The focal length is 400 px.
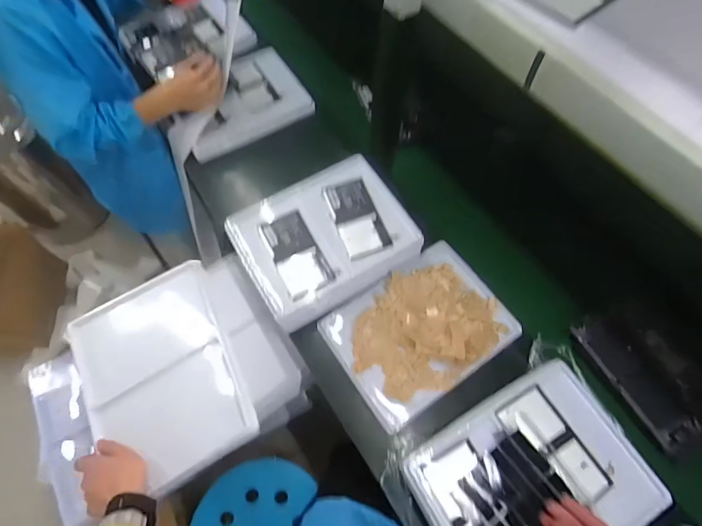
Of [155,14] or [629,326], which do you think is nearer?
[629,326]

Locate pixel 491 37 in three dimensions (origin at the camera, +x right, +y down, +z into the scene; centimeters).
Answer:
(18.5, -29.7, 52.8)

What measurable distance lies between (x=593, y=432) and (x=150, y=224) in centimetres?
136.5

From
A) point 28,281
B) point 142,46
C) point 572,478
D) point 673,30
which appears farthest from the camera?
point 28,281

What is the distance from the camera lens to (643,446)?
2.310 ft

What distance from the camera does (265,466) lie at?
93.8cm

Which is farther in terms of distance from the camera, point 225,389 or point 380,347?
point 380,347

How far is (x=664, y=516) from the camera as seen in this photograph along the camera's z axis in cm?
61.9

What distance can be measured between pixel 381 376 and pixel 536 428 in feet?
0.89

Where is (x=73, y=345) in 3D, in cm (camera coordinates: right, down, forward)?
(-45.4, 13.5, 65.9)

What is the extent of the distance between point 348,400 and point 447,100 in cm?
72.8

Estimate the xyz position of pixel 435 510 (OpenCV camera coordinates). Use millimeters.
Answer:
(129, 377, 612)

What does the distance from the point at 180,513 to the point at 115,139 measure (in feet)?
2.96

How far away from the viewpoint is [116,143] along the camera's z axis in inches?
35.58

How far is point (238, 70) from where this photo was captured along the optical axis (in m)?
1.09

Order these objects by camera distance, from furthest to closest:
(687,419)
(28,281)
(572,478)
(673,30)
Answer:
(28,281), (673,30), (687,419), (572,478)

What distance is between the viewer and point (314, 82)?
4.832 ft

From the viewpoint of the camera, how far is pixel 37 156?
1508 mm

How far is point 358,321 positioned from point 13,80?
0.82 m

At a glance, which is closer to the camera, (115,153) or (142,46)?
(115,153)

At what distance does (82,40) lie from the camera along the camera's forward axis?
0.83 meters

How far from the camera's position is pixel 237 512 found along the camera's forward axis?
2.956 ft

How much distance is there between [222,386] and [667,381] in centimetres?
83.3
